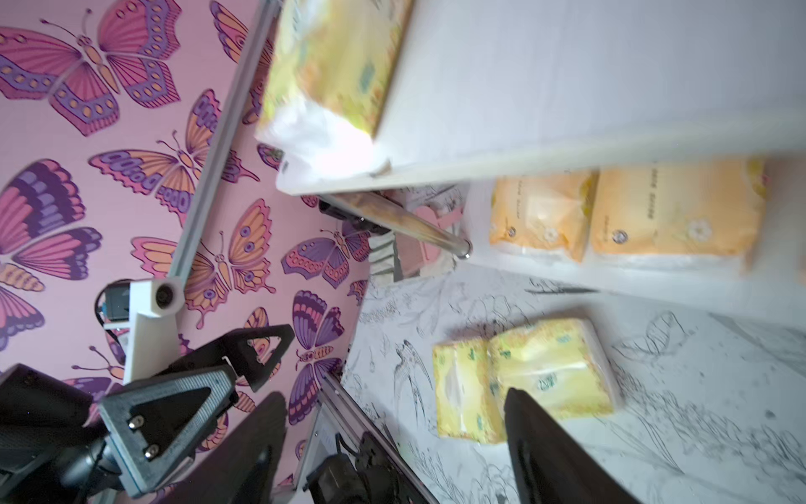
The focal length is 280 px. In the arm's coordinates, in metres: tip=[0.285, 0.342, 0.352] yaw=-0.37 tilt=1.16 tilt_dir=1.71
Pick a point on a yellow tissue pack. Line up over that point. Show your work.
Yellow tissue pack: at (541, 207)
Going straight down, the gripper lands at: (639, 404)
Gap right in the picture: about -0.010 m
Gap up in the picture: about 0.183 m
Picture right, in the arm's axes = (cos(yaw), sin(yaw)) = (cos(-0.37), sin(-0.37)) = (0.932, -0.362)
Picture up, in the arm's axes = (-sin(yaw), cos(yaw)) = (0.362, 0.932)
Move = gap right * picture right + gap up * picture up = -0.010 * (0.932, -0.362) + 0.183 * (0.362, 0.932) = (0.057, 0.174) m
Target = tip + move = (0.285, 0.342) + (0.057, 0.174) = (0.342, 0.516) m
Length of the move = sqrt(0.057^2 + 0.174^2) = 0.183 m
Already lined up (within 0.02 m)? 0.183 >= 0.02, so no
